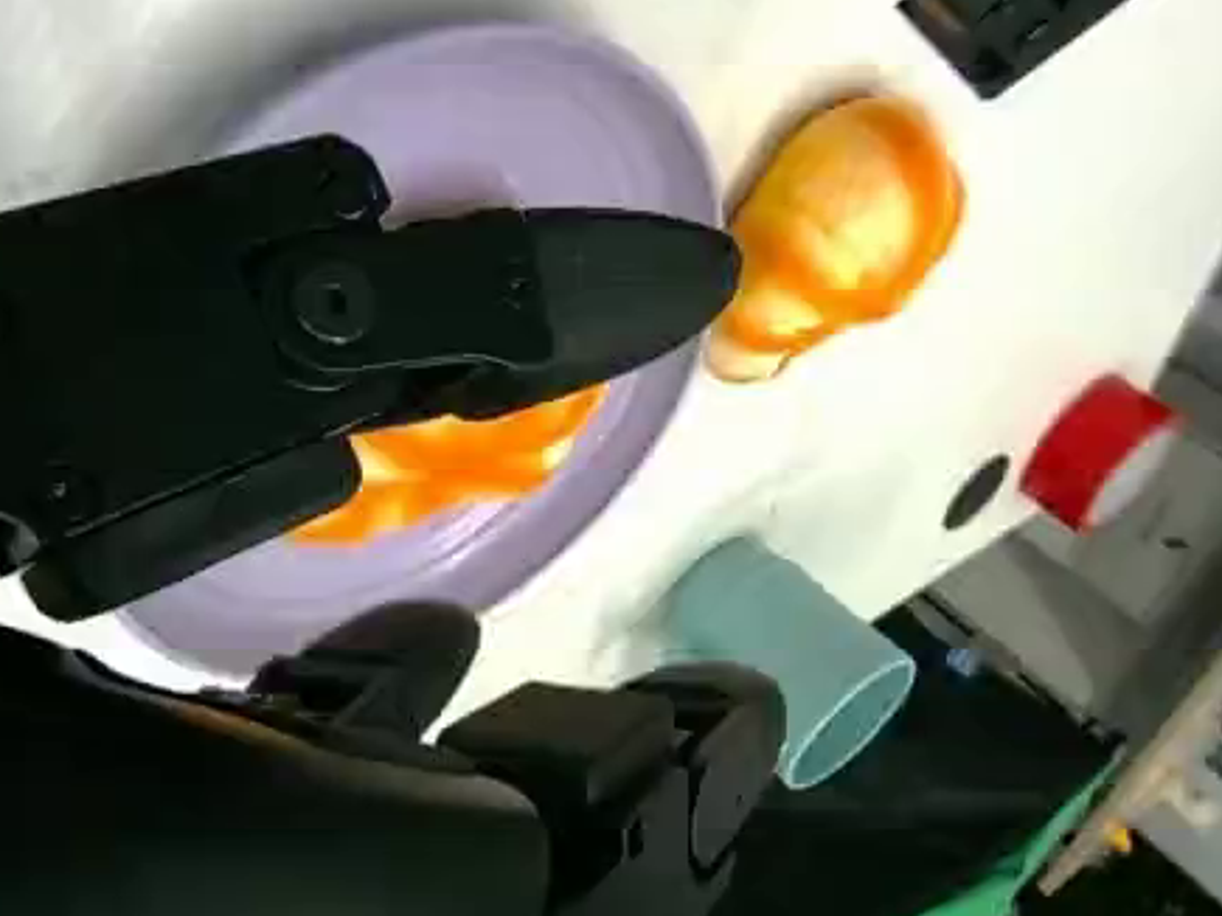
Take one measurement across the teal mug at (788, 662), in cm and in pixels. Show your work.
Actual size ≈ 11.5 cm
Edge pixels: (692, 566), (869, 743)
Apparent size = √((869 - 692)² + (743 - 566)²) = 250 px
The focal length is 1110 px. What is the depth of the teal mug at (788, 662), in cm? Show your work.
Distance from the camera = focal length · actual size / apparent size = 1110 · 11.5 / 250 = 51.1 cm
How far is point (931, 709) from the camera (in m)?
1.061
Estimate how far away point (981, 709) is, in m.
1.073
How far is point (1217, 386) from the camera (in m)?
1.905
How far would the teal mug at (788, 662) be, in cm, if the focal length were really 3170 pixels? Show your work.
Distance from the camera = focal length · actual size / apparent size = 3170 · 11.5 / 250 = 145.8 cm
